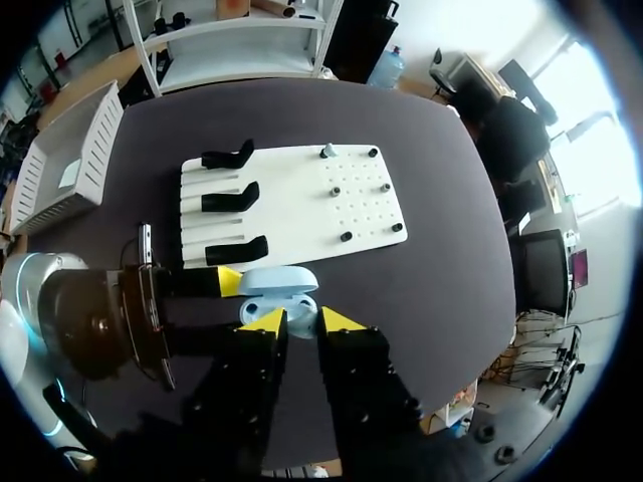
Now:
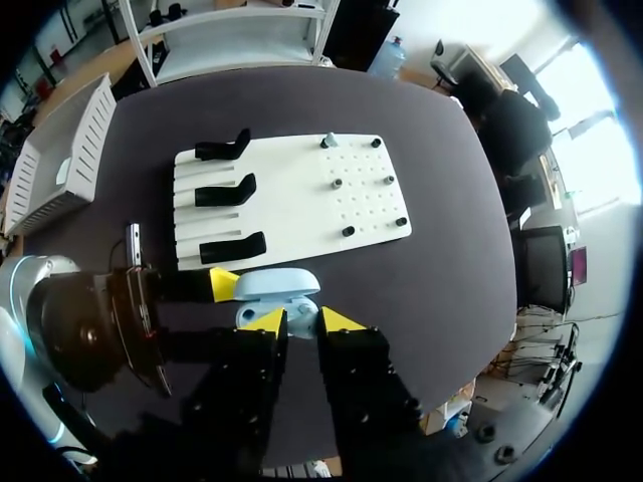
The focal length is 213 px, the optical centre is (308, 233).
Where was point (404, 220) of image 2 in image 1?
[400, 226]
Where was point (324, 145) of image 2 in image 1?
[323, 155]
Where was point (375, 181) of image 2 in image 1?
[372, 189]
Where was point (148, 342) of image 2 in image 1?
[155, 336]
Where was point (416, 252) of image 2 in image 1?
[414, 257]
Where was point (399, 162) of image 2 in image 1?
[395, 170]
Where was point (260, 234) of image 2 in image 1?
[263, 238]
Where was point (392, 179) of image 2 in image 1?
[388, 187]
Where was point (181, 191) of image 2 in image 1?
[188, 197]
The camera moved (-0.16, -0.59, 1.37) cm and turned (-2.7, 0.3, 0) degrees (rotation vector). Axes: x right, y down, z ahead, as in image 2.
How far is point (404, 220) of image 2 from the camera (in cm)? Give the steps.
Match in image 1: (400, 226)
Lens distortion: too large to triangulate
Depth by eye ≈ 26.1 cm
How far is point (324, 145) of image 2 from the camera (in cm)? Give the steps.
Match in image 1: (323, 155)
Lens distortion: too large to triangulate
Depth by eye ≈ 26.0 cm
